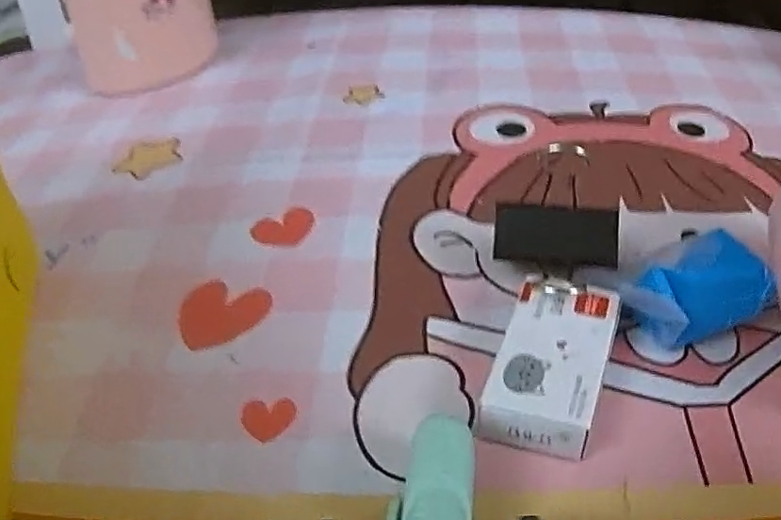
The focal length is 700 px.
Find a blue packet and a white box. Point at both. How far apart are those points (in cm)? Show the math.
Blue packet: at (706, 282), depth ~ 19.6 cm
White box: at (550, 371), depth ~ 18.8 cm
Gap in the image plane ~ 5.5 cm
Depth gap = 19.6 - 18.8 = 0.8 cm
Straight-line distance = sqrt(gap in the image plane**2 + depth gap**2) = sqrt(5.5**2 + 0.8**2) = 5.6 cm
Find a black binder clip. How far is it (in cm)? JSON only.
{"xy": [555, 235], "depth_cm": 21.7}
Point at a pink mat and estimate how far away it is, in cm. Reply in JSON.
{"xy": [244, 169], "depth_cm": 28.8}
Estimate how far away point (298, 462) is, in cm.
19.0
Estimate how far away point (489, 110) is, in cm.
31.3
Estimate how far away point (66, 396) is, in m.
0.21
